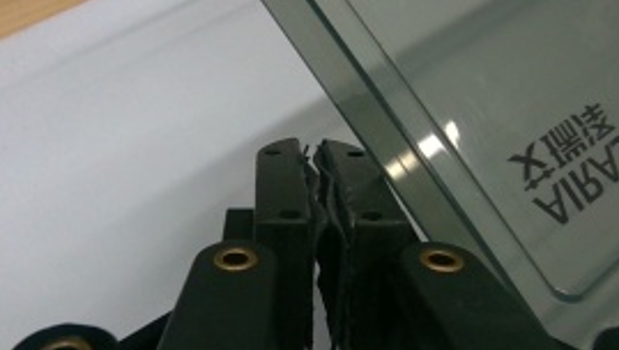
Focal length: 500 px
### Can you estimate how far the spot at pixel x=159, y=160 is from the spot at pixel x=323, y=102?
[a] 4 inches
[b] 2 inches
[b] 2 inches

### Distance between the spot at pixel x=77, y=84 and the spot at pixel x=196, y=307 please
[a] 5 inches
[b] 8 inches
[a] 5 inches

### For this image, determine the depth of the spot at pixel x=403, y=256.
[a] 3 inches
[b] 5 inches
[a] 3 inches

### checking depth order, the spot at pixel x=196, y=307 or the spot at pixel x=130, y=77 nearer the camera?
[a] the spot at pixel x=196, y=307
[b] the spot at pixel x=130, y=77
[a] the spot at pixel x=196, y=307

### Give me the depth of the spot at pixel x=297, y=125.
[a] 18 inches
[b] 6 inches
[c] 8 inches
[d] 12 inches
[b] 6 inches

